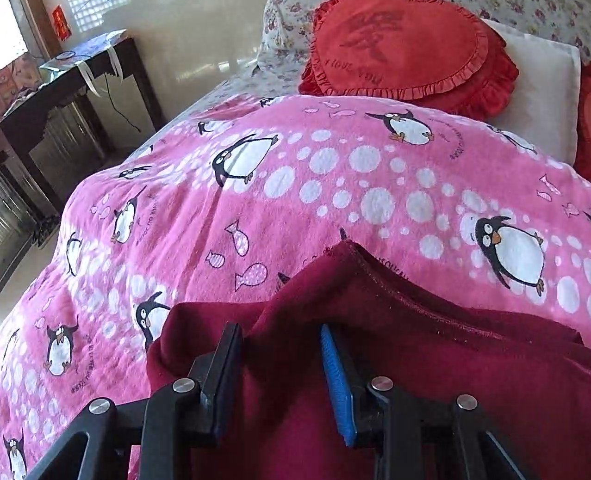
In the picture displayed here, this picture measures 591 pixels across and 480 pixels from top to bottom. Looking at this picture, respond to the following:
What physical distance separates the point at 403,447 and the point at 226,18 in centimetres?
133.3

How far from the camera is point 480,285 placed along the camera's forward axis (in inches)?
4.84

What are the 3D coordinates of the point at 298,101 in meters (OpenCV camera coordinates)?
(0.004, -0.126, 0.239)

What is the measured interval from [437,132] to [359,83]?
31.2 cm

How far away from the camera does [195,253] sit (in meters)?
0.172

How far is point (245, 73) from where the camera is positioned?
70.8cm

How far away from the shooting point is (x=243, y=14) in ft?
2.859

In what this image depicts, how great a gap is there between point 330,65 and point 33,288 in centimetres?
60.5

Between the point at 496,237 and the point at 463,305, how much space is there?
5.3 cm

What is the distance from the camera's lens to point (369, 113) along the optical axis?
0.649 feet

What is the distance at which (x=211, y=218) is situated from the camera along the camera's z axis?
18.4 centimetres

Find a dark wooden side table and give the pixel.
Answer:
(27, 125)

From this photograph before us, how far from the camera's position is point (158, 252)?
18.4 cm

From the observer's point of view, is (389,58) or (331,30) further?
(331,30)

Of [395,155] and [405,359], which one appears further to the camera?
[395,155]

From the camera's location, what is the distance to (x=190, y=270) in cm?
16.8

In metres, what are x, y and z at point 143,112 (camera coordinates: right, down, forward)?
(-0.905, -0.796, 1.435)

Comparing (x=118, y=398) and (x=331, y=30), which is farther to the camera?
(x=331, y=30)
